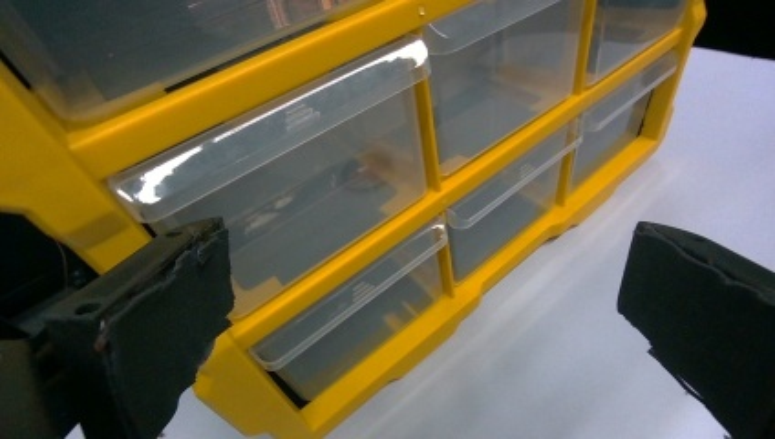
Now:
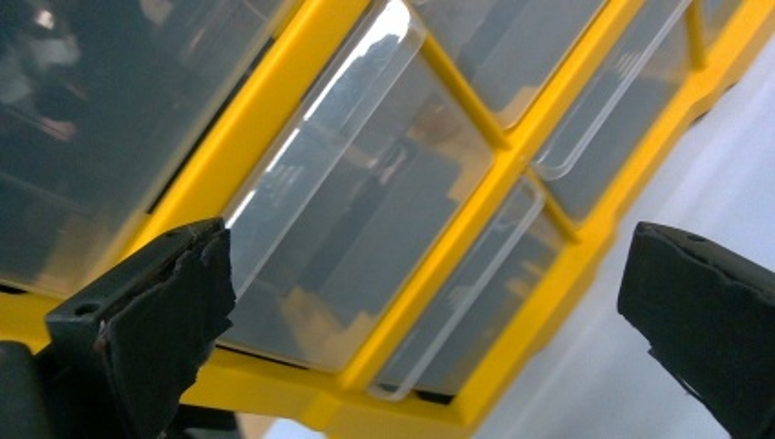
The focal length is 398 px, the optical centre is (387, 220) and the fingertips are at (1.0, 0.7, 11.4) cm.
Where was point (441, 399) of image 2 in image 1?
[296, 401]
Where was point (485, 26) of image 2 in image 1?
[459, 97]
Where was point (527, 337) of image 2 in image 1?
[384, 367]
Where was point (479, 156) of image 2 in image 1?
[414, 188]
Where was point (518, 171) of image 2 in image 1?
[437, 209]
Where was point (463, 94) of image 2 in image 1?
[427, 135]
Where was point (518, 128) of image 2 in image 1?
[448, 179]
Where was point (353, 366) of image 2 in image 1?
[244, 323]
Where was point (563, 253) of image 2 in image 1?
[438, 301]
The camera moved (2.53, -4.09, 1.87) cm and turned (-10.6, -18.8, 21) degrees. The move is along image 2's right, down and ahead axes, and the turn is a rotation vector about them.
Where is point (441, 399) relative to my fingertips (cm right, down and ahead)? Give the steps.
In image 1: (296, 401)
Lens distortion: small
Without the rotation = (296, 401) rotated by (10.6, 18.8, -21) degrees = (481, 315)
Disparity in y = 315 - 399 = -84 px
Pixels from centre = 315 - 220 = 95 px
Depth = (focal length × move down - pixels from centre × move ahead) / disparity = (398 × (-4.09) - 95 × 1.87) / (-84) = (-1627.82 - 177.65) / (-84) = -1805.47 / (-84) = 21.5 cm
Right of the camera = (x - centre x) × depth / focal length = (441 - 387) × 21.5 / 398 = 2.9 cm
Down from the camera = (y - centre y) × depth / focal length = (399 - 220) × 21.5 / 398 = 9.7 cm
From the fingertips = (right, down, depth) - fingertips = (2.9, 9.7, 21.5) - (1.0, 0.7, 11.4) = (1.9, 9.0, 10.1) cm
Is that point where the fingertips would close? no
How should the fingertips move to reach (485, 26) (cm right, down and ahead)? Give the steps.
In image 1: (459, 97)
Lens distortion: small
Without the rotation = (459, 97) rotated by (10.6, 18.8, -21) degrees = (541, -56)
Disparity in y = -56 - 26 = -82 px
Pixels from centre = -56 - 220 = -276 px
Depth = (focal length × move down - pixels from centre × move ahead) / disparity = (398 × (-4.09) - (-276) × 1.87) / (-82) = (-1627.82 - (-516.12)) / (-82) = -1111.7 / (-82) = 13.6 cm
Right of the camera = (x - centre x) × depth / focal length = (485 - 387) × 13.6 / 398 = 3.3 cm
Down from the camera = (y - centre y) × depth / focal length = (26 - 220) × 13.6 / 398 = -6.6 cm
From the fingertips = (right, down, depth) - fingertips = (3.3, -6.6, 13.6) - (1.0, 0.7, 11.4) = (2.3, -7.3, 2.2) cm
Is that point where the fingertips would close? no
